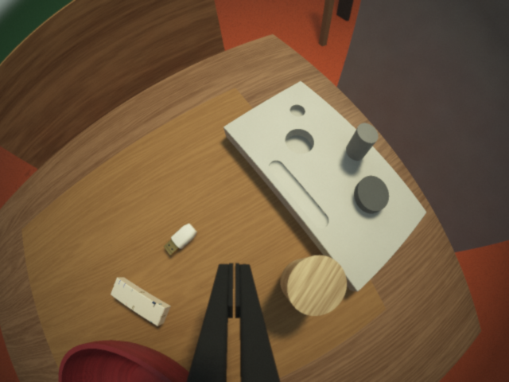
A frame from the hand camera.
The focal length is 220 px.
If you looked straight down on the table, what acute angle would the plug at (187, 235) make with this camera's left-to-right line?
44 deg.
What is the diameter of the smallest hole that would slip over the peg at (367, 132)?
0.9 in.
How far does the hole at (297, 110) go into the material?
0.3 in.
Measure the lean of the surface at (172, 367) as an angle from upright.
12 deg.
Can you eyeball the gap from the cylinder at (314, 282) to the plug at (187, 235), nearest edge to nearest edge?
3.6 in.
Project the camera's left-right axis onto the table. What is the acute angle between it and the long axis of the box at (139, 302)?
21 deg.
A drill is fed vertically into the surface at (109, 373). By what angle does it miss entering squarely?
48 deg.
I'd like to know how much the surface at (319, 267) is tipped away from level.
0 deg.
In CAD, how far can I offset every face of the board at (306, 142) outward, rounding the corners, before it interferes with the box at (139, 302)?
5.9 in.
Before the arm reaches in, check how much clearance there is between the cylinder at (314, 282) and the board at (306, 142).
0.4 in.
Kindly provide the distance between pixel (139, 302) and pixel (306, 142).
9.4 in.
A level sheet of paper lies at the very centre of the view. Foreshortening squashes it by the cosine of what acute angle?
19 deg.
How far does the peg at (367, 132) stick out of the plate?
1.4 in.
